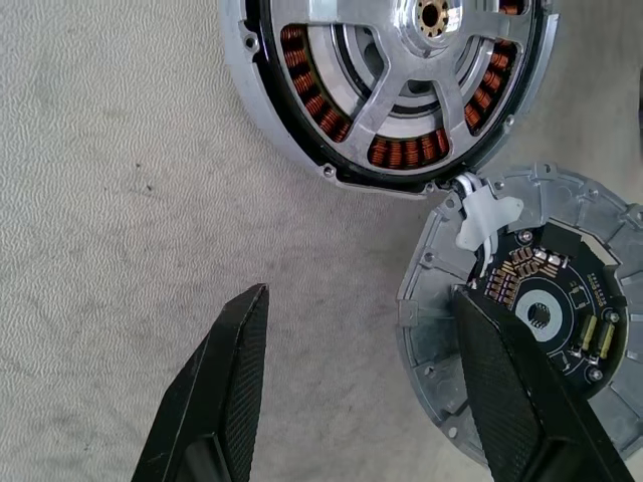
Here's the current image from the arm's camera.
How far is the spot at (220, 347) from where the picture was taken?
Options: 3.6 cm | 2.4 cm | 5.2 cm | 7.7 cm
7.7 cm
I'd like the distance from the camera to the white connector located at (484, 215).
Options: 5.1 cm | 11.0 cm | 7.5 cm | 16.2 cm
11.0 cm
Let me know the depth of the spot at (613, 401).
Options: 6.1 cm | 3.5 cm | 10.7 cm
10.7 cm
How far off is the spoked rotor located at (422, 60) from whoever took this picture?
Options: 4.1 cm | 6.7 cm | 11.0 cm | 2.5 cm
11.0 cm
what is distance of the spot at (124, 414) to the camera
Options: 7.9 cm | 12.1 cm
12.1 cm
